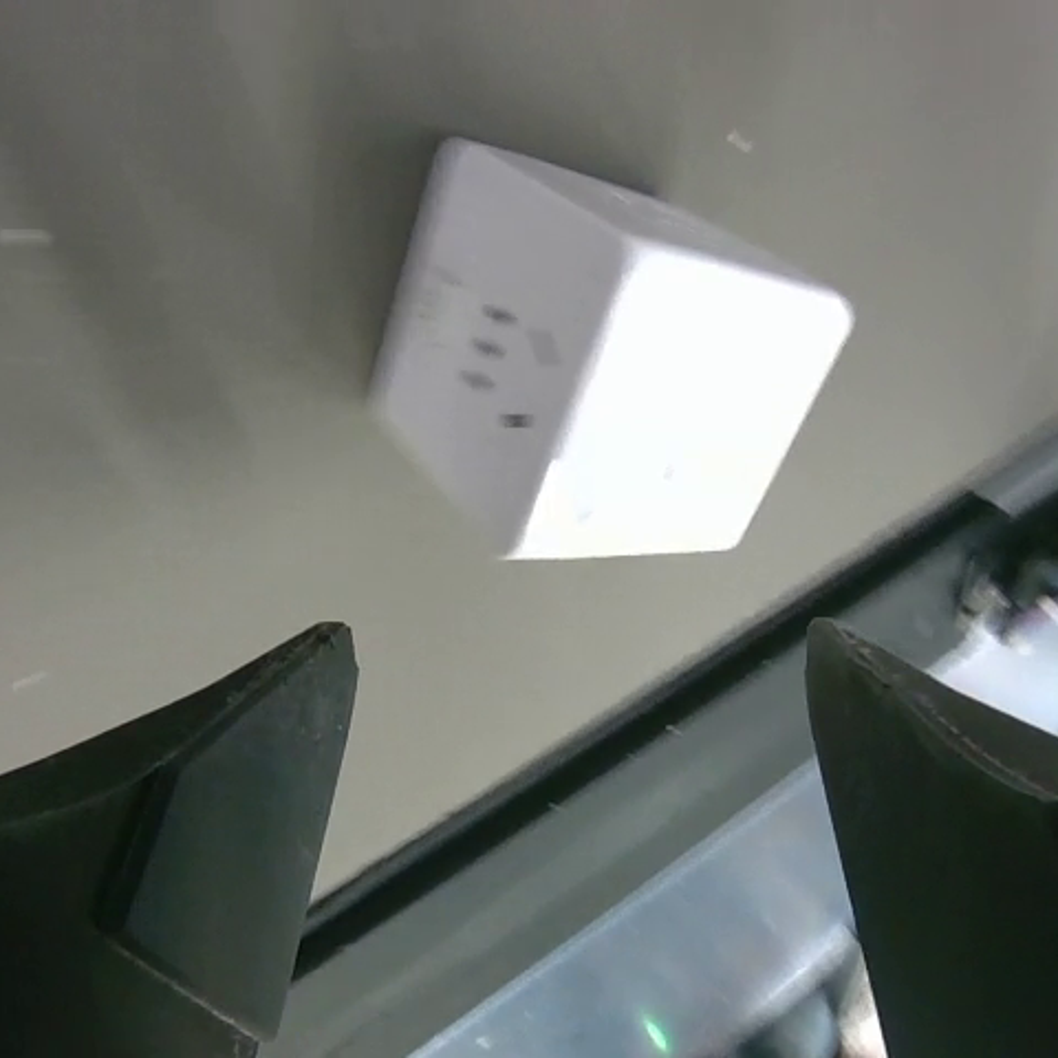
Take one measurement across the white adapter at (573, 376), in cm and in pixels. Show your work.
Real size ≈ 8.4 cm
Opposite edges: (390, 315), (787, 448)
Apparent size = √((787 - 390)² + (448 - 315)²) = 419 px
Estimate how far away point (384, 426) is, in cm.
19.1
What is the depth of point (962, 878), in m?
0.087
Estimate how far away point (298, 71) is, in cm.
14.0
